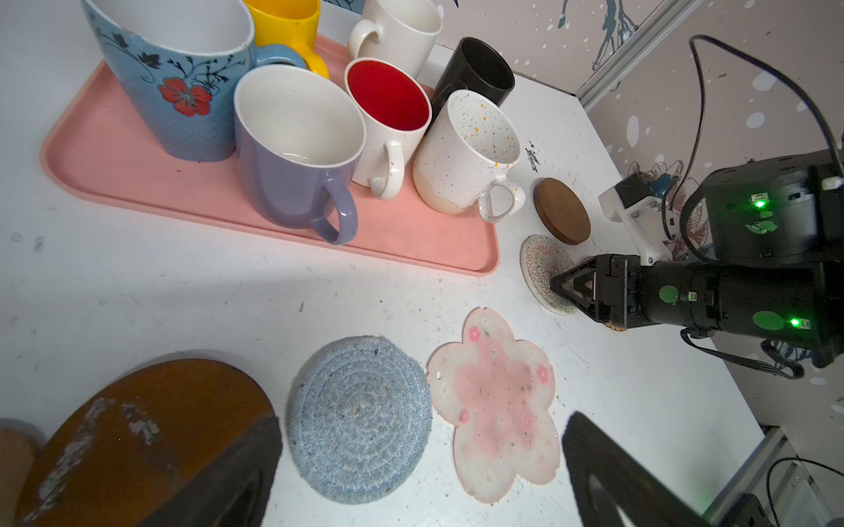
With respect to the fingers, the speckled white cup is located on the right.
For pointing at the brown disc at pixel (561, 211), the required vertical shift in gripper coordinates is down.
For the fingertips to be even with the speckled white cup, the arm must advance 21.4 cm.
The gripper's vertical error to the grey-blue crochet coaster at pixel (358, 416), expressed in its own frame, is 11.0 cm down.
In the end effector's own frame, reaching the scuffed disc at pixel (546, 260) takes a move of 17.6 cm right, 9.7 cm down and 29.5 cm forward.
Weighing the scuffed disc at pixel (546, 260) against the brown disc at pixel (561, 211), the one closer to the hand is the scuffed disc.
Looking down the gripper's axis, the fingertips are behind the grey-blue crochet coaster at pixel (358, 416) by 8.7 cm.
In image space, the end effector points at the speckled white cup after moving up.
